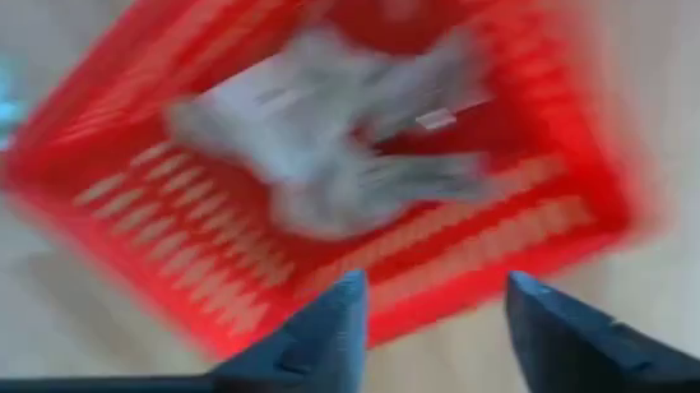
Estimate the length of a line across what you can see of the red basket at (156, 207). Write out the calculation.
Actual size ≈ 17.0 cm
Edges: (4, 170), (616, 170)
Size in the image = 616 − 4 = 612 px
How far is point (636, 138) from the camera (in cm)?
15.5
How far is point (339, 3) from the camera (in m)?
0.136
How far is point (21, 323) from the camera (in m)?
0.248
